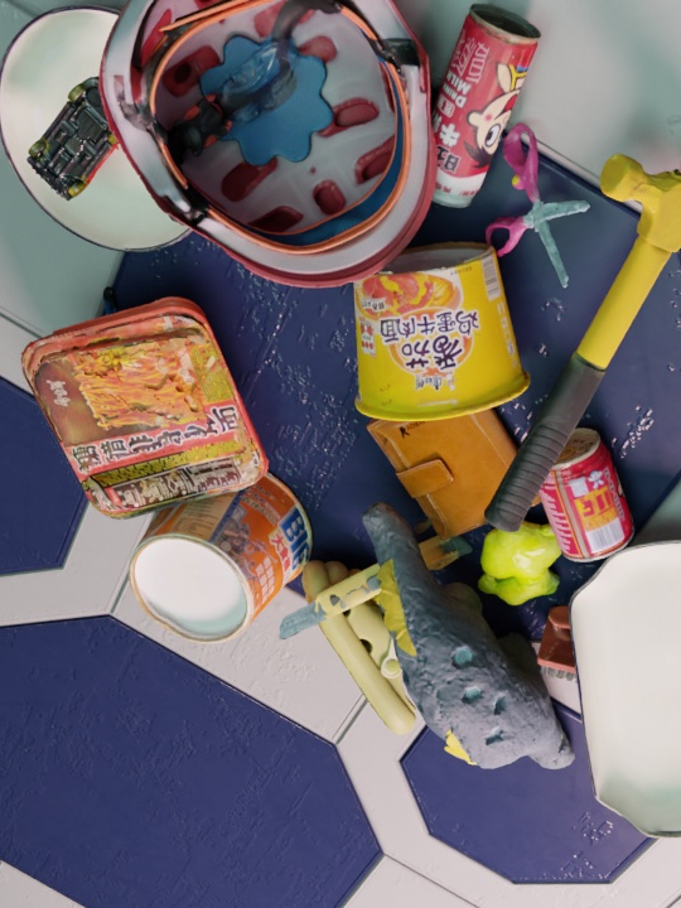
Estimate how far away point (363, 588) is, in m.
1.030
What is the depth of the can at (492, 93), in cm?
82.8
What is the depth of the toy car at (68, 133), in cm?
88.4
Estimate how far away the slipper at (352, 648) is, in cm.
109.8
